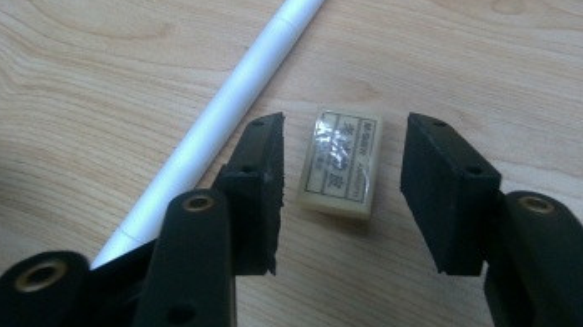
the small eraser located at 339,160 max extent	3.3 centimetres
viewer distance to the white pen located at 234,104	12.7 centimetres
width of the small eraser located at 339,160	2.1 centimetres
